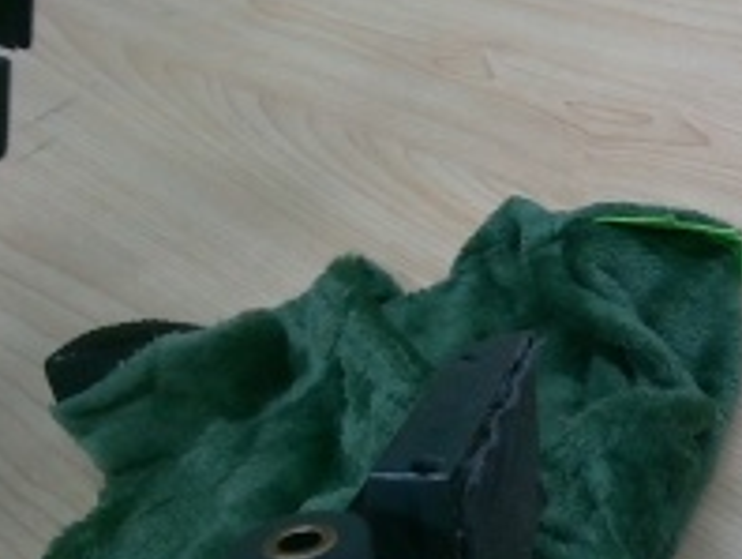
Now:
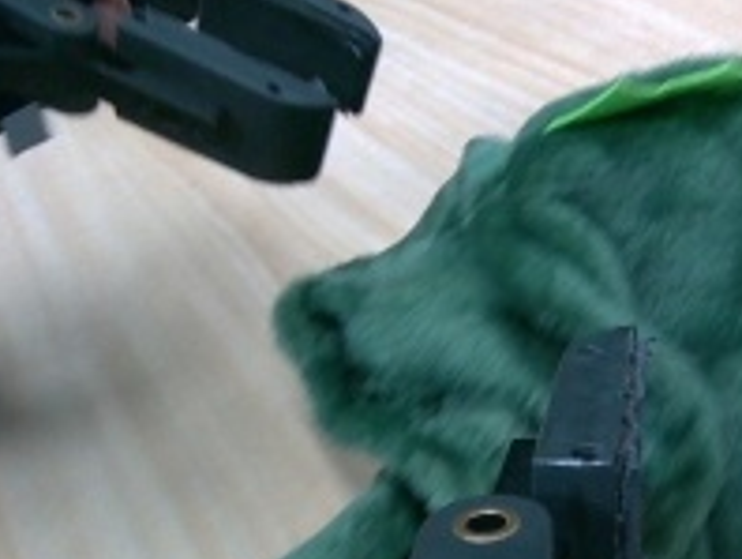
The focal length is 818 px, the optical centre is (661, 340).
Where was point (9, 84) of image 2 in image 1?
moved
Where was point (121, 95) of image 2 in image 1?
moved
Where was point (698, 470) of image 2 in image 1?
moved
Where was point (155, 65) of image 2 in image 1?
moved
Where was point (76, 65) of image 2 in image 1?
moved
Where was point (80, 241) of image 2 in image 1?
out of view
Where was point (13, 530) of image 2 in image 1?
out of view
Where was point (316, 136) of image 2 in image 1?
moved
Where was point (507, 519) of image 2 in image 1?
on the gripper
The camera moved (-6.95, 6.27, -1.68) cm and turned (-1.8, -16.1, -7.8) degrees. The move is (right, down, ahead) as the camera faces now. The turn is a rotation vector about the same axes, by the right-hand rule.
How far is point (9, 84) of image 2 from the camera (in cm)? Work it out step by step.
In image 1: it moved, so can't triangulate
Depth by eye ~ 15.0 cm
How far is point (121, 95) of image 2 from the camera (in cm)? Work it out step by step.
In image 1: it moved, so can't triangulate
Depth by eye ~ 15.7 cm
